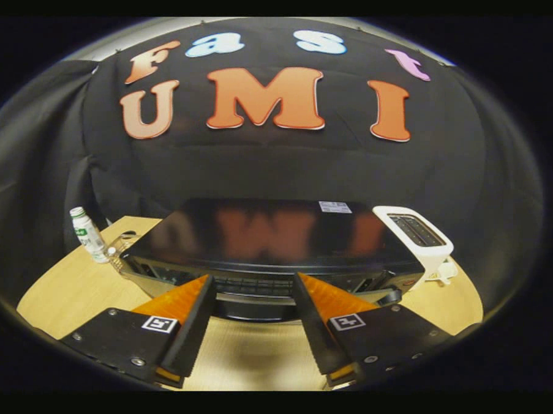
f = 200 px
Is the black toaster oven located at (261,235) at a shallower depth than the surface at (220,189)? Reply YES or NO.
YES

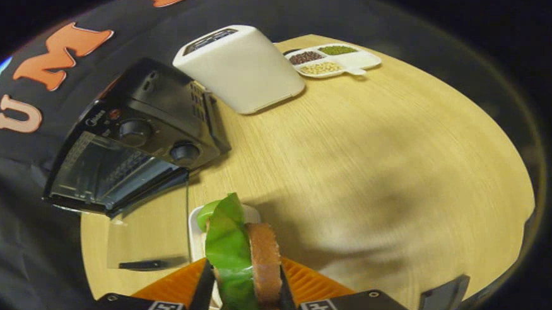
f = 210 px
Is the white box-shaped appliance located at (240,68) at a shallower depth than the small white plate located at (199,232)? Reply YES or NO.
NO

